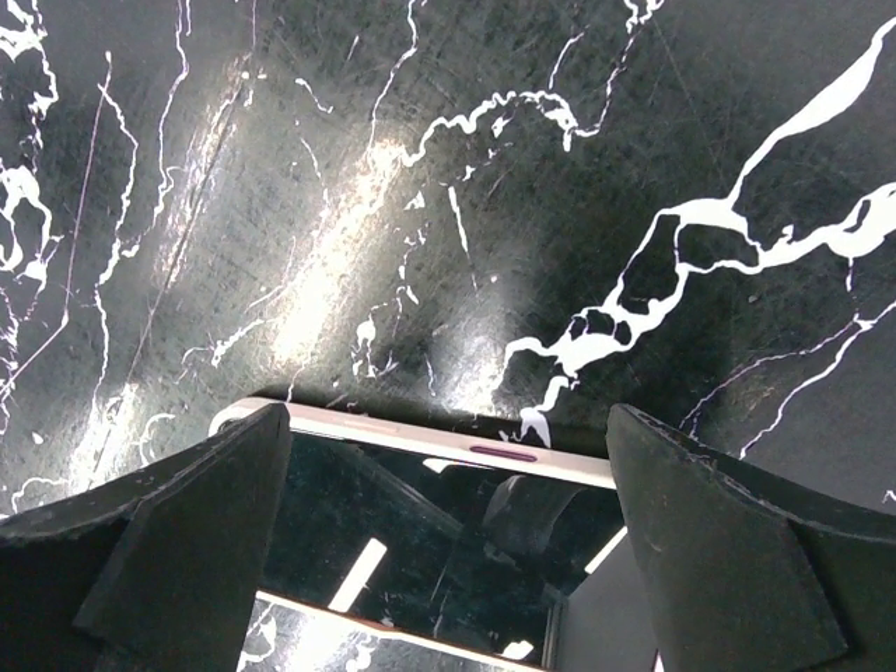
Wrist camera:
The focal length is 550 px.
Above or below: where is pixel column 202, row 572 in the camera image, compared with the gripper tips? below
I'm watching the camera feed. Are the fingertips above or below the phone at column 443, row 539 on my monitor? above
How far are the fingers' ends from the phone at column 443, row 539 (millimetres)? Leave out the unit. 46
